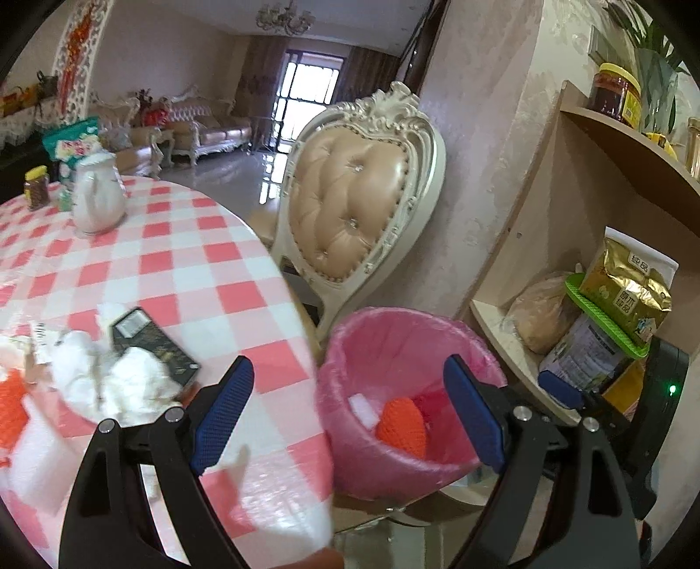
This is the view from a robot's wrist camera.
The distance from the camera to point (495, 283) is 41.0cm.
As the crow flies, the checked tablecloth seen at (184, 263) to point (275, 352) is 21.2cm.
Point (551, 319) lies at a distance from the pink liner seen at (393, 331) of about 25.1cm.
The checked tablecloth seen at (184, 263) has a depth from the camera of 35.0cm.
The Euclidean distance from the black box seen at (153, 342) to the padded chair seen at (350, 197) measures 48.0cm.
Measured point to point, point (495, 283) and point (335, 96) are 512.4cm apart.
